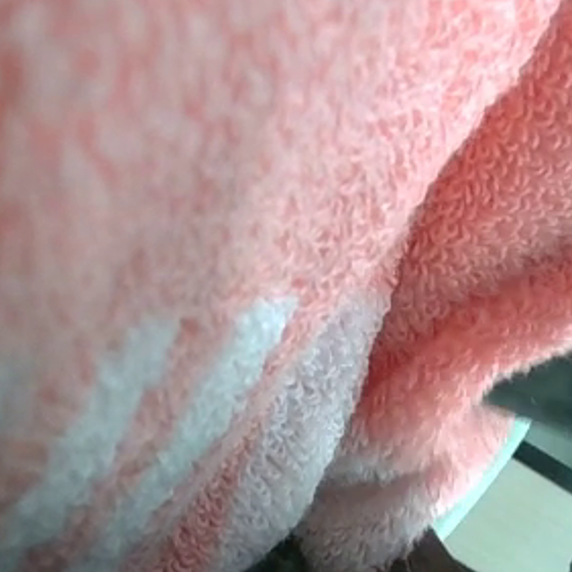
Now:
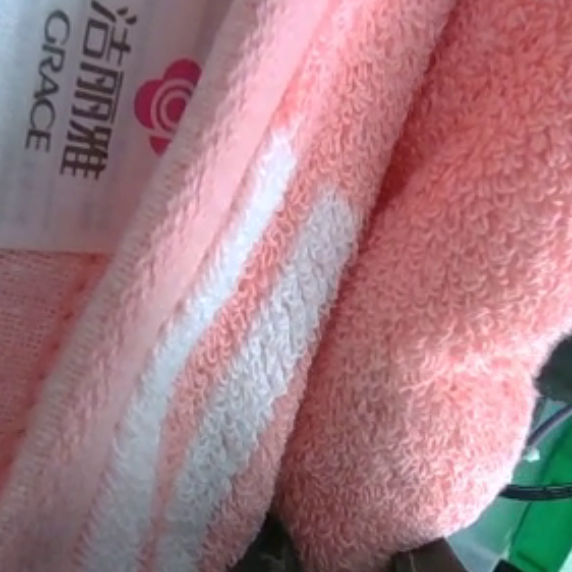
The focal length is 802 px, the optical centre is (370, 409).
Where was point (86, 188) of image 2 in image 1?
moved
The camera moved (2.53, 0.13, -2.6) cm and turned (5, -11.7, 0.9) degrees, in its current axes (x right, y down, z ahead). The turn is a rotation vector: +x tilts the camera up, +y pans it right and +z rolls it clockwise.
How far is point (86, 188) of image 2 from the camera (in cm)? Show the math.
Match in image 1: it moved, so can't triangulate
Estimated depth ≈ 9.1 cm
